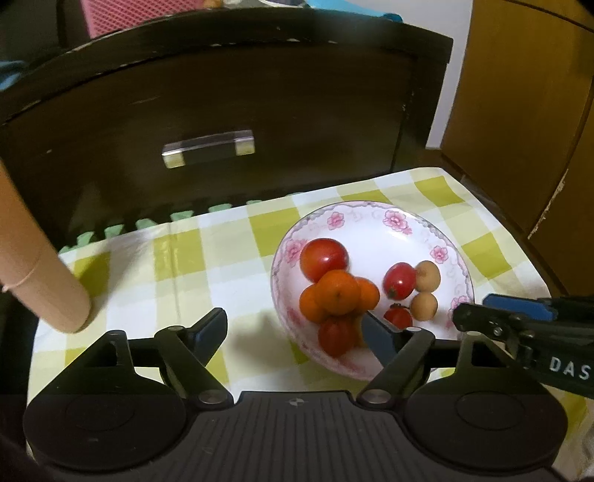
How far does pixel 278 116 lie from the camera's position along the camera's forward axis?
25.4cm

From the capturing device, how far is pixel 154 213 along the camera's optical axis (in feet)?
0.97

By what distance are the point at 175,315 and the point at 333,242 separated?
0.15m

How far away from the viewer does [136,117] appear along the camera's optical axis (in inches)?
8.21

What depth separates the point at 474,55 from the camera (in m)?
0.53

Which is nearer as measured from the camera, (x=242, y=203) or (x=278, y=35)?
(x=278, y=35)

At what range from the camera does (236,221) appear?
300mm

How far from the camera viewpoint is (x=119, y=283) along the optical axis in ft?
0.80

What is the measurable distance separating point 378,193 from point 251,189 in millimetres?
155

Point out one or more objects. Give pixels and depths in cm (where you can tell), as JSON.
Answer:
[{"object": "metal handle", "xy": [208, 148], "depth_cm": 24.2}, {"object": "tan cylinder", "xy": [33, 267]}]

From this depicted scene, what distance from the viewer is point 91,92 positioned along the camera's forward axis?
0.17 metres

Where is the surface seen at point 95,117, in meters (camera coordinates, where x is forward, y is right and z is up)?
(0.190, -0.192, 0.128)

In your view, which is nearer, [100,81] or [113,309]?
[100,81]

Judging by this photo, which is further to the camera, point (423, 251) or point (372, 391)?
point (423, 251)

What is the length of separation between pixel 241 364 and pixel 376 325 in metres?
0.13

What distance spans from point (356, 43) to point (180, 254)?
27.7 centimetres

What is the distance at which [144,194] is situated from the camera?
273mm

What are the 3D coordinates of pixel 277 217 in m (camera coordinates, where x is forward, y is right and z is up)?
(0.306, -0.021, 0.038)
